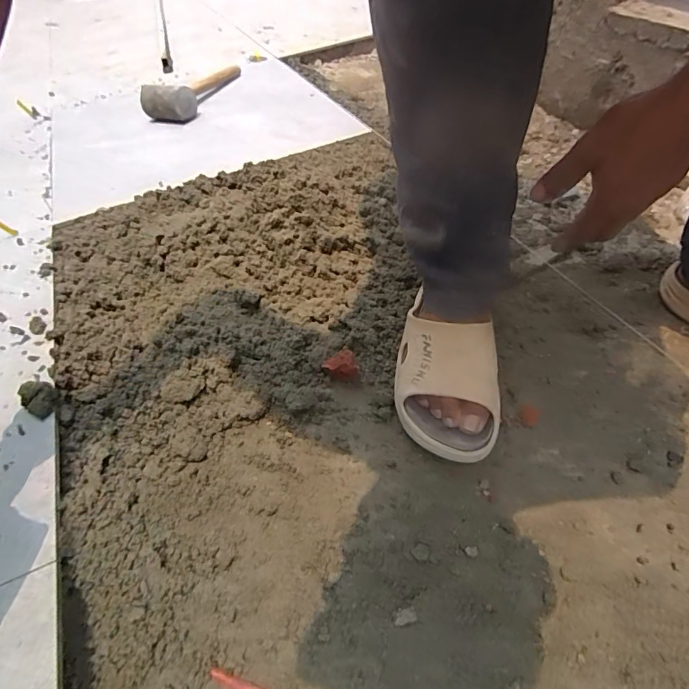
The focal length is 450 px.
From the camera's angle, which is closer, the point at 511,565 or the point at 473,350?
the point at 511,565

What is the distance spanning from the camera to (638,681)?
31.8cm

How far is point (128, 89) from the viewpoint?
1.20 meters

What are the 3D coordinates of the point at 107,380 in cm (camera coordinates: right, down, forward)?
(-27.9, 4.3, 54.0)

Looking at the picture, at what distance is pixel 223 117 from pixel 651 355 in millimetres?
957

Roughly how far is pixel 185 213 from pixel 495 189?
513 mm

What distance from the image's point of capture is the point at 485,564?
0.38m

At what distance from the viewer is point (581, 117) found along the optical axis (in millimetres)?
853

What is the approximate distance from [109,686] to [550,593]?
0.35 m

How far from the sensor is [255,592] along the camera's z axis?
39.4 centimetres

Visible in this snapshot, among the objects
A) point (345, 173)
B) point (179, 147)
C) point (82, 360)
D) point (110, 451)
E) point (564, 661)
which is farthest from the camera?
point (179, 147)

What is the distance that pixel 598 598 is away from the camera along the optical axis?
0.36 m

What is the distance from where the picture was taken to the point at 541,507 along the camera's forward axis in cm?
41.3

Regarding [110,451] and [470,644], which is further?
[110,451]

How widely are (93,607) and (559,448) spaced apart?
17.73 inches

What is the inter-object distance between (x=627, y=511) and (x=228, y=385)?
42.1 centimetres

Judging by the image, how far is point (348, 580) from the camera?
0.39 m

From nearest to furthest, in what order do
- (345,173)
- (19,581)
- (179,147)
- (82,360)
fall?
1. (19,581)
2. (82,360)
3. (345,173)
4. (179,147)

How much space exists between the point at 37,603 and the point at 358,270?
47.7cm

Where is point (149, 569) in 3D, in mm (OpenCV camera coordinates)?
(-169, 195, 392)

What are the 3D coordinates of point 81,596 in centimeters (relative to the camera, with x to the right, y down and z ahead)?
(-22.4, 21.5, 38.6)

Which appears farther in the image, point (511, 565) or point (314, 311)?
point (314, 311)

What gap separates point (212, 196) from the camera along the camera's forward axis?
0.77m
